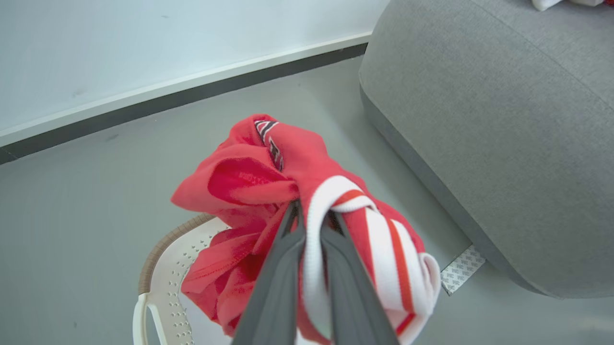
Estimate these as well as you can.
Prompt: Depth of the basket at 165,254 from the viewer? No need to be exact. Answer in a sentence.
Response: The depth of the basket at 165,254 is 11 inches.

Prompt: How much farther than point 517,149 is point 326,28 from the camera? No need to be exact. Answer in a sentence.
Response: From the viewpoint, point 326,28 is farther than point 517,149 by approximately 12 inches.

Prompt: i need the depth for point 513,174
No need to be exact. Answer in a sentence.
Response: Judging by eye, point 513,174 is 12 inches from the camera.

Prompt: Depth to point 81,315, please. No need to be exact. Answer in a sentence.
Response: From the lens, point 81,315 is about 14 inches away.

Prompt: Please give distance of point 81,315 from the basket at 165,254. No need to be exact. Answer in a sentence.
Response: The estimated distance from the basket at 165,254 to point 81,315 is 9 inches.

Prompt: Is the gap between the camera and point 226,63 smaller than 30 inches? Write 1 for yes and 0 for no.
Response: 1

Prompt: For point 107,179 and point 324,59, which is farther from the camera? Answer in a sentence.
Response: For point 107,179 versus point 324,59, the deeper object is point 324,59.

